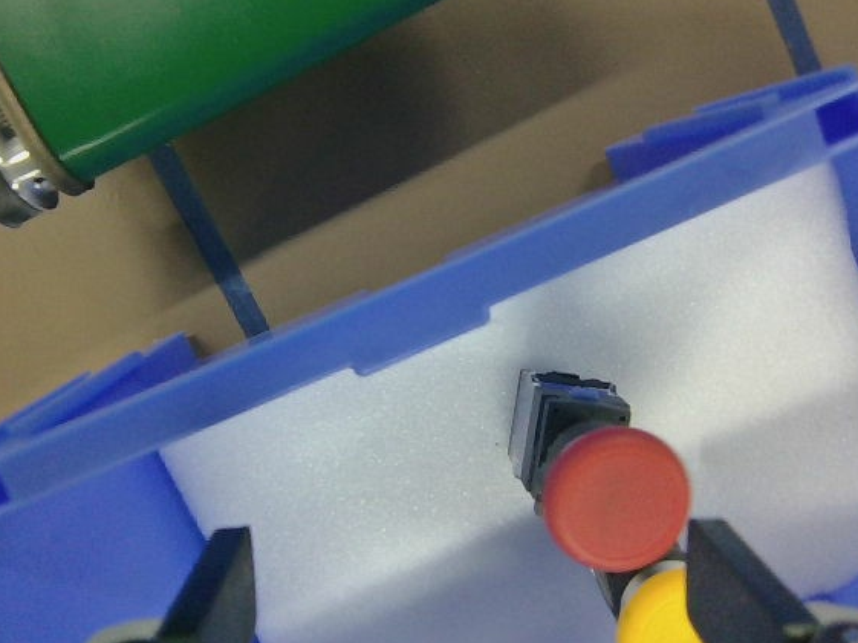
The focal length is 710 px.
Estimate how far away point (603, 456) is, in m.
0.18
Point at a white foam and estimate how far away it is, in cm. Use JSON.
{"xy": [734, 323], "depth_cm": 26.3}
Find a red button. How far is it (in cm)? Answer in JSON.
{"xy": [615, 495], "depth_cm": 18.2}
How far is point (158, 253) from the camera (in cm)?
27.7
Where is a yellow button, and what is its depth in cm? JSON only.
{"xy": [652, 622], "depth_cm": 19.0}
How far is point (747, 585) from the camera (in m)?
0.12
